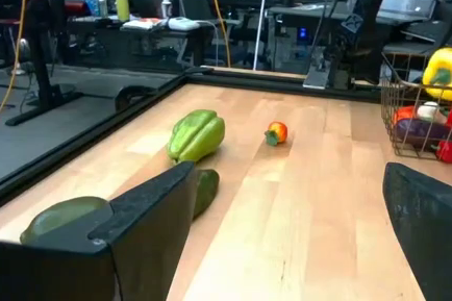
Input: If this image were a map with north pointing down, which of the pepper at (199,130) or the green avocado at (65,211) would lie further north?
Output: the green avocado
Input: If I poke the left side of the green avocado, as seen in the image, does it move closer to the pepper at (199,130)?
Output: yes
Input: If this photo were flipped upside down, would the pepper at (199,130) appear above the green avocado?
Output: no
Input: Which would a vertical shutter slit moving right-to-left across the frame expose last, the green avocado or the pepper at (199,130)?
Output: the green avocado
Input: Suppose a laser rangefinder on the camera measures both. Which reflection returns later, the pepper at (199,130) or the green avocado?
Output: the pepper
